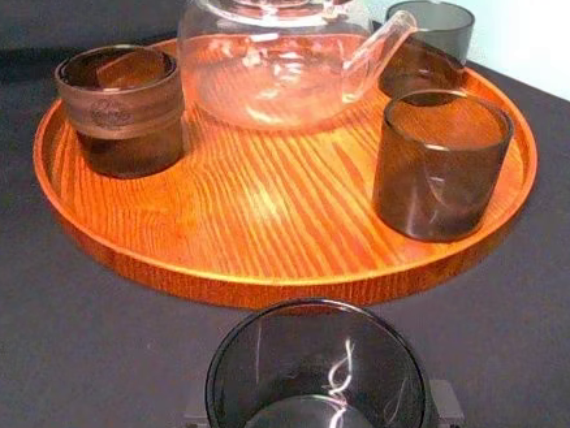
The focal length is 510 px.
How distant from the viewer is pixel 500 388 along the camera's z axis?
20.7 centimetres

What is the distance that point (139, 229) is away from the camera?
28.4 cm

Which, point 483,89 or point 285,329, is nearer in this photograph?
point 285,329

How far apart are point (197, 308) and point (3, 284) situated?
0.100 m

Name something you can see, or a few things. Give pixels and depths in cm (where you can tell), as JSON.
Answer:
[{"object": "glass", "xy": [316, 398]}, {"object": "tray", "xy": [273, 221], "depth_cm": 29.0}]

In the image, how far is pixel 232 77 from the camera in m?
0.343

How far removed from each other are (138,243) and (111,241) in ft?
0.049

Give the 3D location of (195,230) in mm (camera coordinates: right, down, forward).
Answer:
(-49, 10, 283)

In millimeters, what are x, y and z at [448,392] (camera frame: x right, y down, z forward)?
(54, 59, 163)

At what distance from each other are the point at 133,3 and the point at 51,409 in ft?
1.704

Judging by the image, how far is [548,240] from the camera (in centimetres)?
27.9

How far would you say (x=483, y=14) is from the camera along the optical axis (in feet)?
1.518

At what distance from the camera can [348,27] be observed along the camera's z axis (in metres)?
0.338

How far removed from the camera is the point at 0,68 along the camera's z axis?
1.516 ft

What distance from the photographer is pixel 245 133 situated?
1.204ft

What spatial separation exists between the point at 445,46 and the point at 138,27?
0.326m

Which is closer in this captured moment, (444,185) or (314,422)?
(314,422)

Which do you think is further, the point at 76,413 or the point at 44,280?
the point at 44,280
